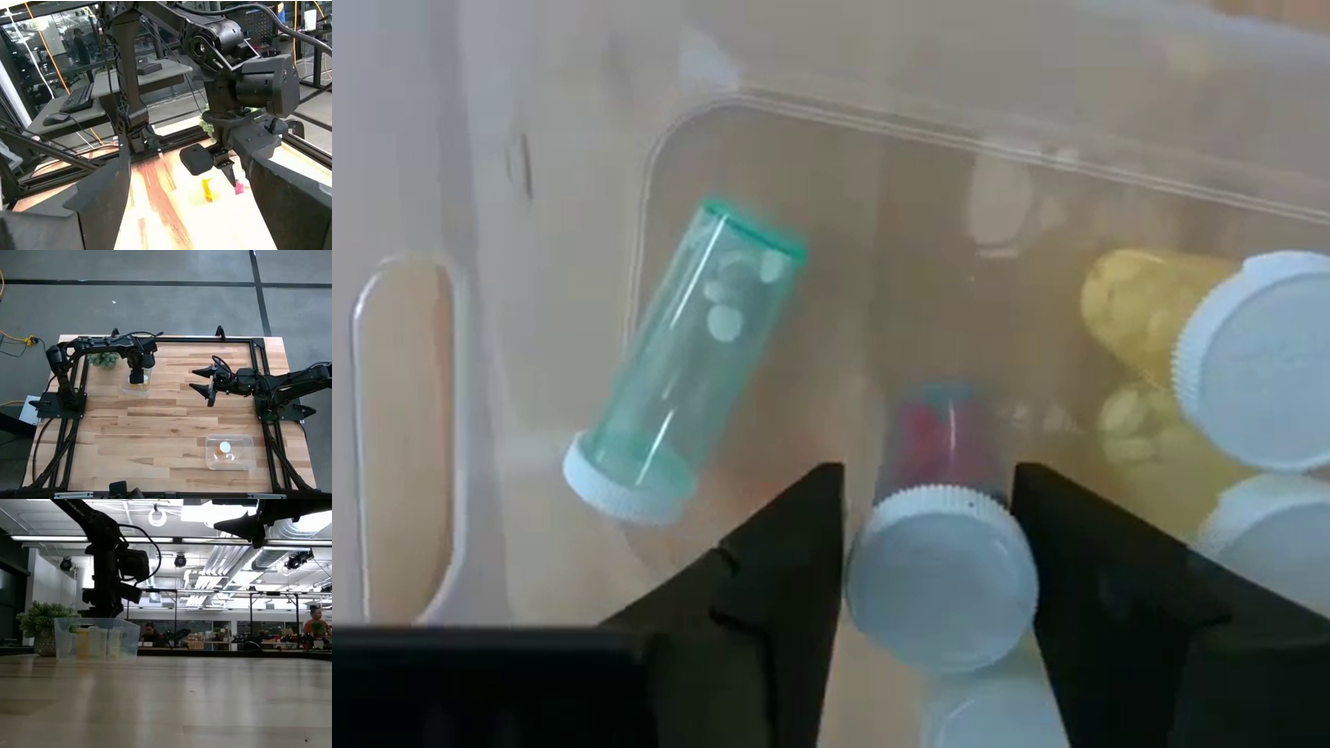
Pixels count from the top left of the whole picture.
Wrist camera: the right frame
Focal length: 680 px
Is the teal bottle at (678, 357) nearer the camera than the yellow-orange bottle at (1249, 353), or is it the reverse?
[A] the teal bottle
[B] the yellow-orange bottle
B
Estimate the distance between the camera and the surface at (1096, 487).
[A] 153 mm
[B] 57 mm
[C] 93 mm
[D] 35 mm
A
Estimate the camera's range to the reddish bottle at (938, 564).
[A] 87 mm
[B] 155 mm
A
